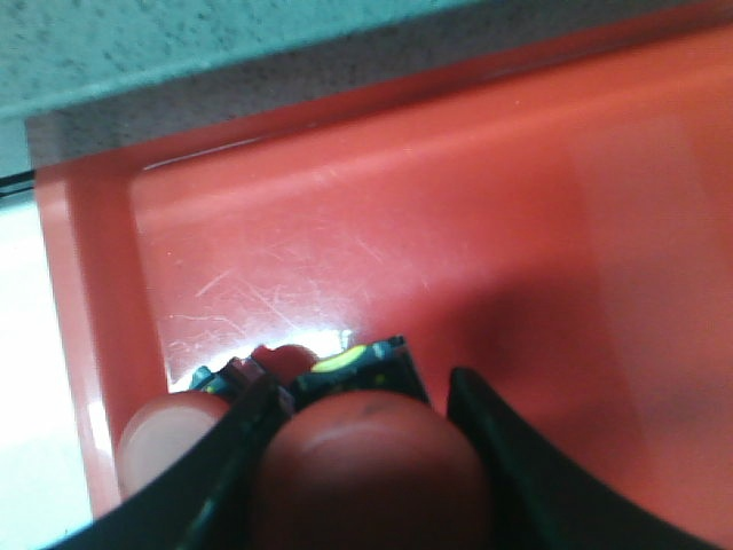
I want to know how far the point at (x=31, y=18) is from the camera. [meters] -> about 0.155 meters
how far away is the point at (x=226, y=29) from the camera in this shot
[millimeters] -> about 151 millimeters
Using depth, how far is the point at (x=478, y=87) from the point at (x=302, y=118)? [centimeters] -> about 7.4 centimeters
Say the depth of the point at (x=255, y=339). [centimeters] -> about 23.6 centimeters
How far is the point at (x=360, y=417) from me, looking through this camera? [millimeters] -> about 84 millimeters
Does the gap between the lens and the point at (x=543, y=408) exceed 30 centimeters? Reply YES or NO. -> NO
